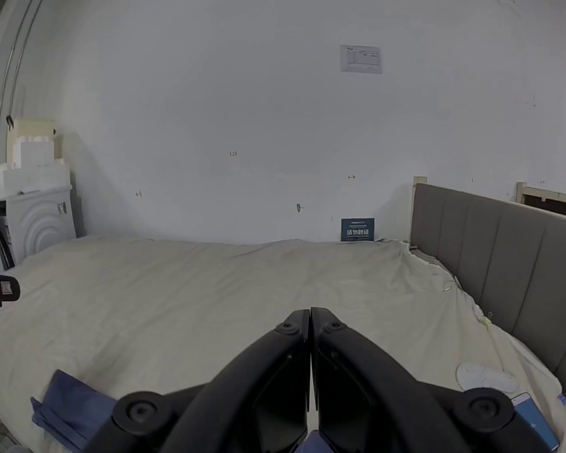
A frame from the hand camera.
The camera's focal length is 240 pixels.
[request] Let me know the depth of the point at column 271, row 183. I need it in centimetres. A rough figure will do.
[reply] 122 cm
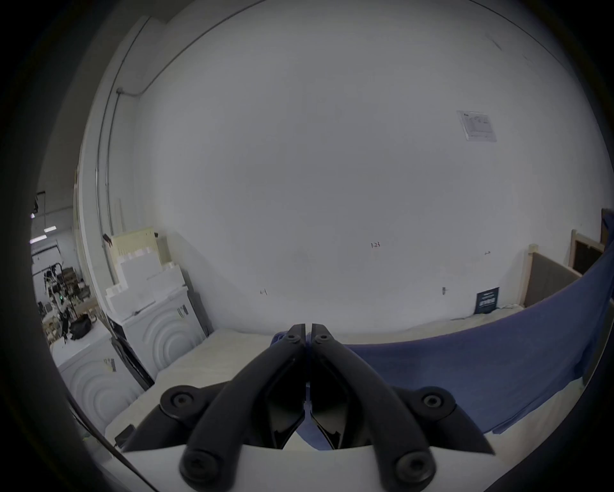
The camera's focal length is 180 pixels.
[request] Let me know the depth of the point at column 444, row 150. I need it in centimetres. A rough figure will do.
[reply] 58 cm
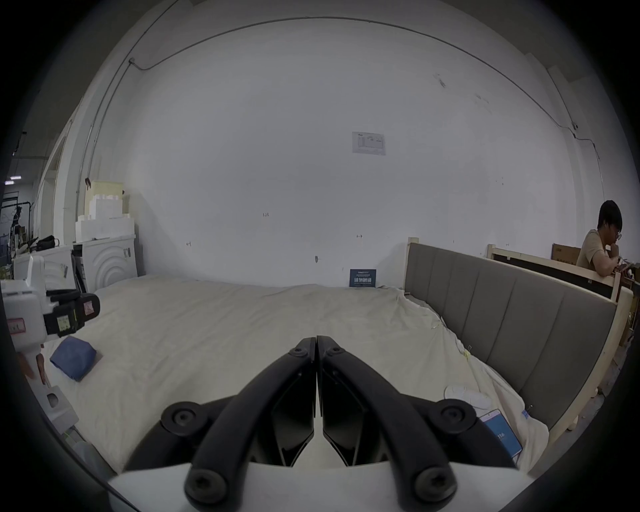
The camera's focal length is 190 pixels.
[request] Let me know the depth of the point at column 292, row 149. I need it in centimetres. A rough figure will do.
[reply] 111 cm
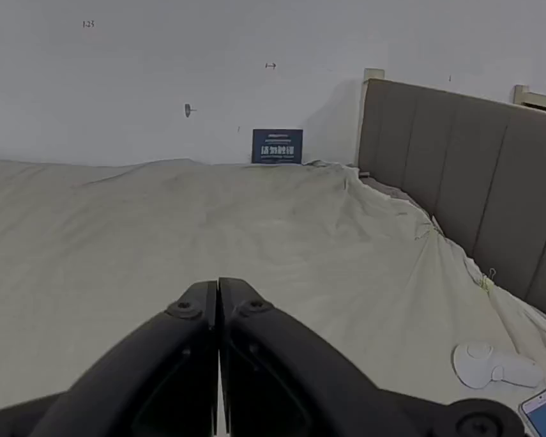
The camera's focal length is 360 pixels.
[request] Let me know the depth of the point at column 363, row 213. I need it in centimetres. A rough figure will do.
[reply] 84 cm
